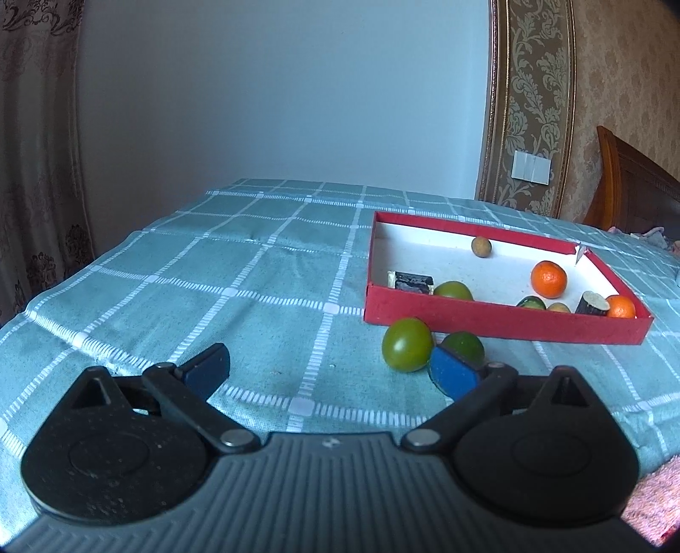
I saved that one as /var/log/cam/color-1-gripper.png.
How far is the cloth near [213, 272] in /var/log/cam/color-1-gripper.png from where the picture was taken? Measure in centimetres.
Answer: About 29.4 cm from the camera.
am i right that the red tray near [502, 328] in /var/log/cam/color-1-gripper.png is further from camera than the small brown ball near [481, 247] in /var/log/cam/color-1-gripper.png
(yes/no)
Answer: no
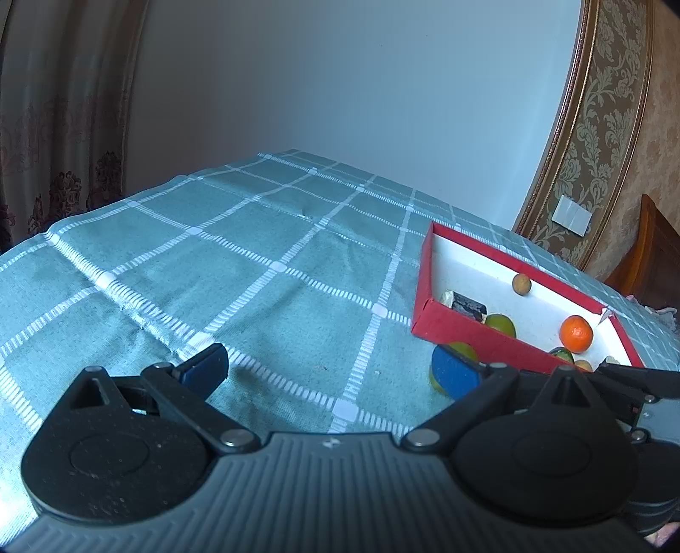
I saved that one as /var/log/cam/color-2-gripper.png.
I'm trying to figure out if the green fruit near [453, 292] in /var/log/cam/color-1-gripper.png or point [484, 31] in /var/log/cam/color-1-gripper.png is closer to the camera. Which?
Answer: Going with the green fruit near [453, 292] in /var/log/cam/color-1-gripper.png.
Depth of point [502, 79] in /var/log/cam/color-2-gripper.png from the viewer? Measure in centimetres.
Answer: About 67.0 cm from the camera.
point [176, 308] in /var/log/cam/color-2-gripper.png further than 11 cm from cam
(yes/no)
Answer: yes
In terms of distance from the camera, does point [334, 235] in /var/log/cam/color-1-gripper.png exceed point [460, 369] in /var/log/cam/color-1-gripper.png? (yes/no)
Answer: yes
